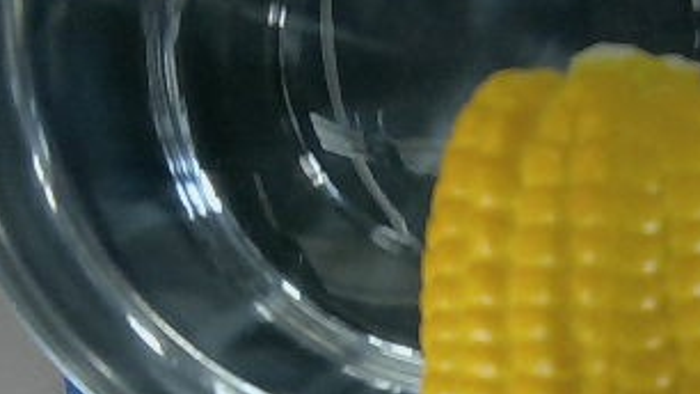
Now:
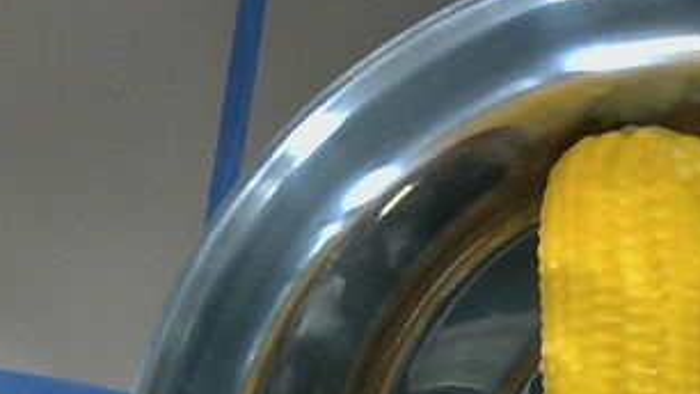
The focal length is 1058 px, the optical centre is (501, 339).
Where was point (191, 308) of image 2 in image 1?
out of view
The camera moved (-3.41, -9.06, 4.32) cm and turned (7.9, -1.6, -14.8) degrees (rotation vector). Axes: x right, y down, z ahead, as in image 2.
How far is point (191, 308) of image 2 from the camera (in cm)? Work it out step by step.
Same point in image 1: out of view, so can't triangulate
Depth: about 21.5 cm
